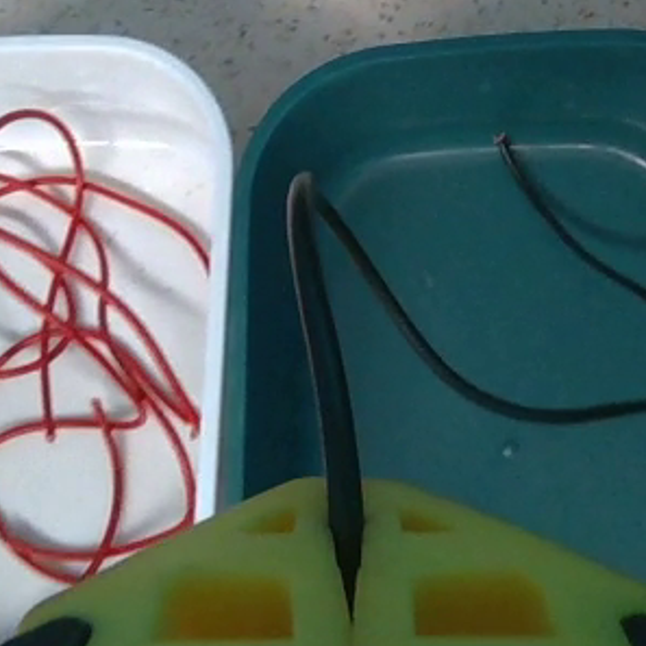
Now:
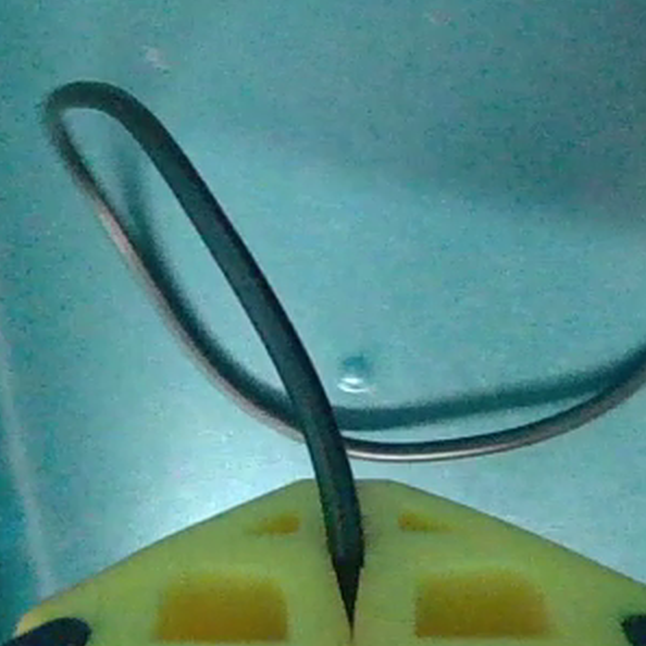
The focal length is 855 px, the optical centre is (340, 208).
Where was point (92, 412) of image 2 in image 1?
[366, 449]
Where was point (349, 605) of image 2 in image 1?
on the gripper
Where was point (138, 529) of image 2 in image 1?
hidden
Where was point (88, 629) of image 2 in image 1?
on the gripper
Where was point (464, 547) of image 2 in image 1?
on the gripper
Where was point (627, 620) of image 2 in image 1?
on the gripper
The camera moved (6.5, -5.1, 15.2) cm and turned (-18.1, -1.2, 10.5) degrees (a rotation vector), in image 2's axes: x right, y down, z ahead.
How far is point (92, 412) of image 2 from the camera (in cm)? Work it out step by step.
Same point in image 1: (366, 449)
Lens distortion: small
Without the rotation = (366, 449) rotated by (18.1, 1.2, -10.5) degrees = (400, 164)
Shift in x = 400 - 92 = 308 px
Pixels from centre = 400 - 340 = 60 px
Depth = (focal length · move right - pixels from centre · move ahead) / shift = (855 · 6.5 - 60 · 15.2) / 308 = (5557.5 - 912) / 308 = 4645.5 / 308 = 15.1 cm
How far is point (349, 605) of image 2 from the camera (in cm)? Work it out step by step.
Same point in image 1: it moves with the camera, so can't triangulate
Depth ≈ 6.5 cm
